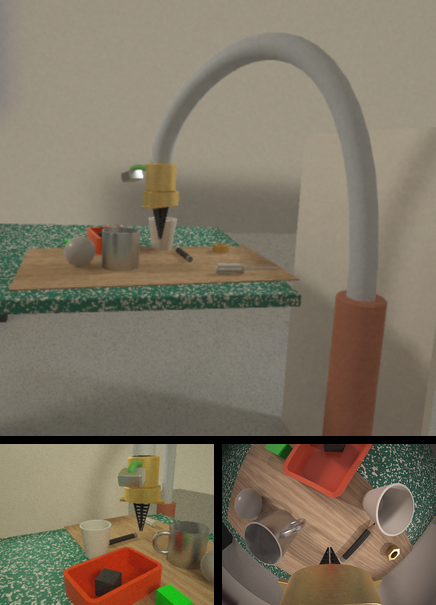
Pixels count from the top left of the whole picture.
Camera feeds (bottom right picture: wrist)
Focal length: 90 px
Prompt: Is the block at 280,449 less than 20 cm out from the lens?
Response: yes

Prompt: Which is at a greater distance from the camera, the ball at 248,504 or the marker at 357,543?
Response: In terms of distance to the camera, between the ball at 248,504 and the marker at 357,543 the larger belongs to the marker.

Prompt: Is the camera closer to pixel 284,572 than to the mug at 265,540?
Response: no

Prompt: Checking: how far is the cup at 390,507 from the block at 280,449?
Response: The vector from the cup at 390,507 to the block at 280,449 has a length of 23.4 cm.

Prompt: Which is farther from the spot the photo was taken from, the tray at 325,466 or the nut at 391,551?
Response: Of the tray at 325,466 and the nut at 391,551, the one farther from the camera is the nut.

Prompt: Taking depth into account, what's the distance between the ball at 248,504 and the mug at 265,540?
Response: The distance separating the ball at 248,504 and the mug at 265,540 is roughly 8.9 cm.

